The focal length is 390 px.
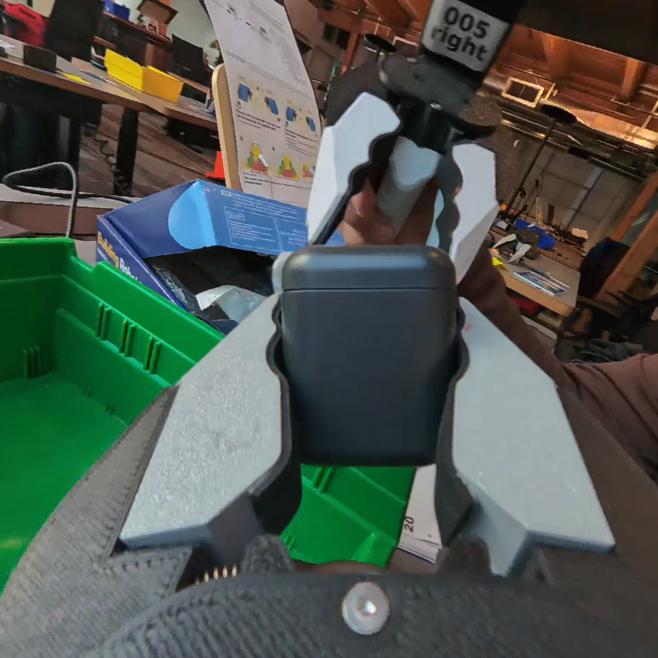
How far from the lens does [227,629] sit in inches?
1.92

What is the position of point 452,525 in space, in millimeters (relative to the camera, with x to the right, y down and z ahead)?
(24, 38, 72)

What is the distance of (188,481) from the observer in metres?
0.072

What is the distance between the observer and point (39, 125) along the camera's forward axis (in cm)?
202.1

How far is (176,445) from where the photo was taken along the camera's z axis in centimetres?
8.0

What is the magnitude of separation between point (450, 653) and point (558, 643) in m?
0.013

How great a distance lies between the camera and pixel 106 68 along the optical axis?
2036 millimetres

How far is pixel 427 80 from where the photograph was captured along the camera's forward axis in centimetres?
20.9

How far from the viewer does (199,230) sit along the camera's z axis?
1.020 feet

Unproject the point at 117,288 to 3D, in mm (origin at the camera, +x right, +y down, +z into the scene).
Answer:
(-136, -26, 273)

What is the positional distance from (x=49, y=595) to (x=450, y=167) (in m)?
0.197

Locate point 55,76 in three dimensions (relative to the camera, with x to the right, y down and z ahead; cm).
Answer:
(-92.1, -86.3, 146.3)

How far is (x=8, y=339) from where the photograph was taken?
0.910 ft

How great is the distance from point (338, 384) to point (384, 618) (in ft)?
0.184

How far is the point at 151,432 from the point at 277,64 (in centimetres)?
87.3

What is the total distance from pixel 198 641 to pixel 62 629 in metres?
0.020

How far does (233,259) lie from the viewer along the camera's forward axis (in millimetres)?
476
